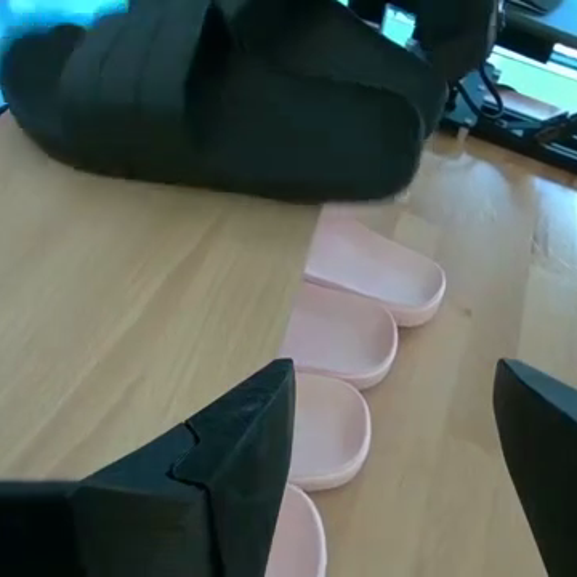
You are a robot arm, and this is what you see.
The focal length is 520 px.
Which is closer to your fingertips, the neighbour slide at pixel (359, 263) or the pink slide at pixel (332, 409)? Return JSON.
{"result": "pink slide"}
